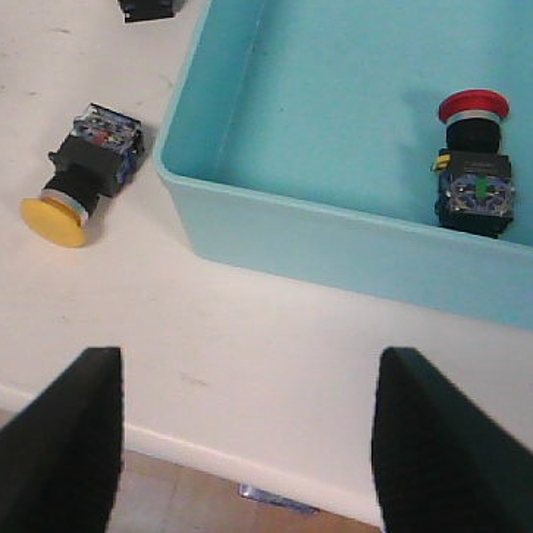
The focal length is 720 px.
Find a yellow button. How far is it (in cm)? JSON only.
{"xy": [49, 219], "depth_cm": 38.9}
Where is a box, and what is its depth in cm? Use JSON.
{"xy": [361, 6], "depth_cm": 48.2}
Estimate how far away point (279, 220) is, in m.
0.327
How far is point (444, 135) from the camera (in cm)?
44.0
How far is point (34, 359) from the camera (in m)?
0.381
